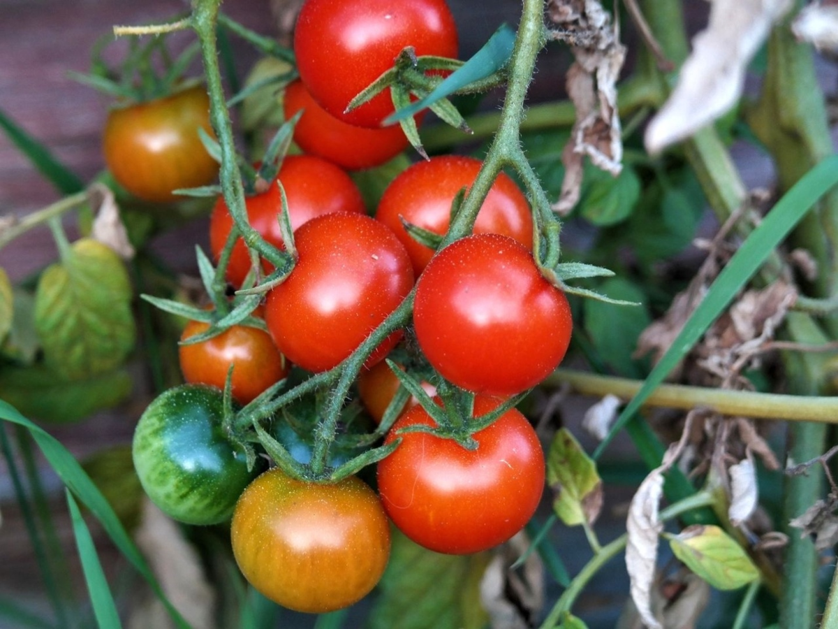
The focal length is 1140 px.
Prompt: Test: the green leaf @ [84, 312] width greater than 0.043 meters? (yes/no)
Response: No

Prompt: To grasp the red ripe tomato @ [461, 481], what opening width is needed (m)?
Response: Maybe 0.030 meters.

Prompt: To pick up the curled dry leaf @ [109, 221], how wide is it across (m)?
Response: 0.008 meters

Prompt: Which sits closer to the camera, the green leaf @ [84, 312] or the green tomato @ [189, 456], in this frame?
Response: The nearer one is the green tomato.

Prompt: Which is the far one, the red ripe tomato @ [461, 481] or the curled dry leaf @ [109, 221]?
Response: The curled dry leaf, I'd say.

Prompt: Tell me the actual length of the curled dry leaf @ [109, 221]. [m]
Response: It's about 0.020 meters long.

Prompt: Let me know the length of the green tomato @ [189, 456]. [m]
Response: close to 0.026 meters

